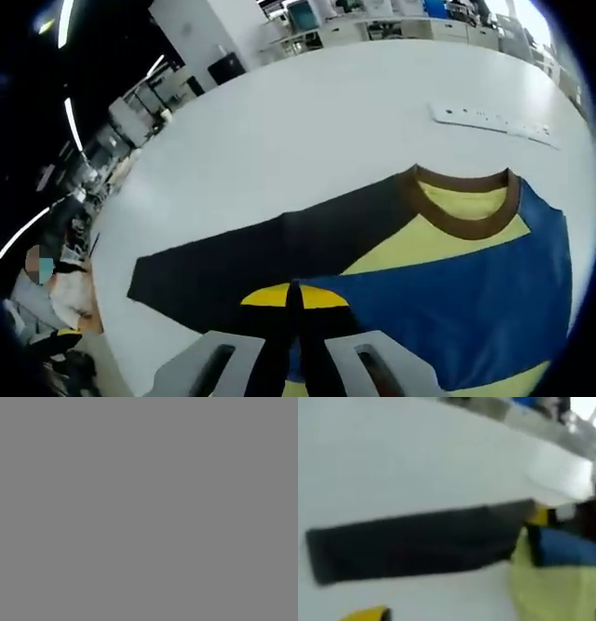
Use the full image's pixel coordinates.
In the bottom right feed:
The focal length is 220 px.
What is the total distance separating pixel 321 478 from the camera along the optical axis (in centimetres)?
35.3

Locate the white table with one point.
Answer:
(310, 444)

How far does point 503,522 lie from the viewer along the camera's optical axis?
0.40 m

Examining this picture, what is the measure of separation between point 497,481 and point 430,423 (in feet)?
1.13

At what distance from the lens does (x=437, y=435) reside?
0.64 meters

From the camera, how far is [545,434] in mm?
2332

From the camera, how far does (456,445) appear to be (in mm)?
623

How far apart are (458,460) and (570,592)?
404 mm

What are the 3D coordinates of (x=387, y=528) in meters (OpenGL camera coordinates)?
(-0.089, -0.027, -0.313)

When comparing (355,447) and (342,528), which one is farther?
(355,447)

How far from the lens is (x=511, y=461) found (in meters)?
0.67

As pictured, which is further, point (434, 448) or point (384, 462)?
point (434, 448)

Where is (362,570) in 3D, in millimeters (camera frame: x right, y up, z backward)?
(-108, -73, -250)

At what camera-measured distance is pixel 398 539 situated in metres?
0.30

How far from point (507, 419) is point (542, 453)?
1598 mm

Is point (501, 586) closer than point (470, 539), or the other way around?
point (501, 586)

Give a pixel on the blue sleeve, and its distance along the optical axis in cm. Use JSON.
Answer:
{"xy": [574, 550], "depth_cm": 39.1}

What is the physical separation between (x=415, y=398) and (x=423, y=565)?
87.3 cm

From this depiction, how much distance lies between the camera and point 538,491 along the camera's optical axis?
0.56 m
